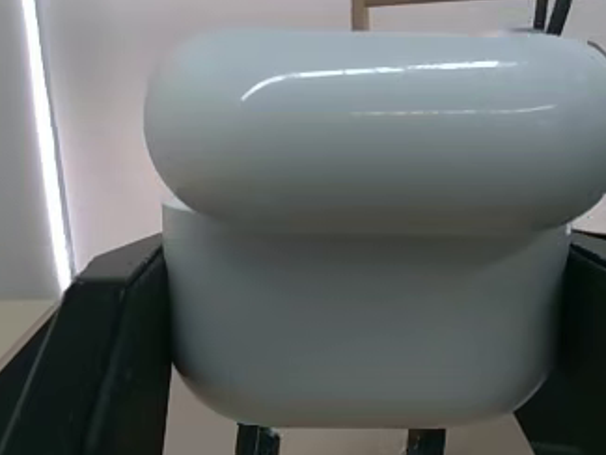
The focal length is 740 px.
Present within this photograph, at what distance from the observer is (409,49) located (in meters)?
0.075

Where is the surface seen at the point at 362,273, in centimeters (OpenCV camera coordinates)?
(0.7, 0.5, 8.6)

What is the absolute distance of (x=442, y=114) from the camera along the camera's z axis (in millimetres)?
72

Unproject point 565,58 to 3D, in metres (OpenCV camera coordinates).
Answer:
(0.027, -0.017, 0.075)

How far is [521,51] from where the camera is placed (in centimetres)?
7.5

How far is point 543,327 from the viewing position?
91mm

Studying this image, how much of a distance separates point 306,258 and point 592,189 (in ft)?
0.105

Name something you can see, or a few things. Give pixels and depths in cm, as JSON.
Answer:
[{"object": "case", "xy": [383, 224], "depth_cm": 7.8}]

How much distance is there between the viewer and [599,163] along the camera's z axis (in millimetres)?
76

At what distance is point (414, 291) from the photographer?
0.087 metres

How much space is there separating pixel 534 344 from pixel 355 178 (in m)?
0.035

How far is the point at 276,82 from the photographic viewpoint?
0.072 metres

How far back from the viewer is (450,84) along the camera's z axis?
0.073m

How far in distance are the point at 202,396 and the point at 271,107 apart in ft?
0.143
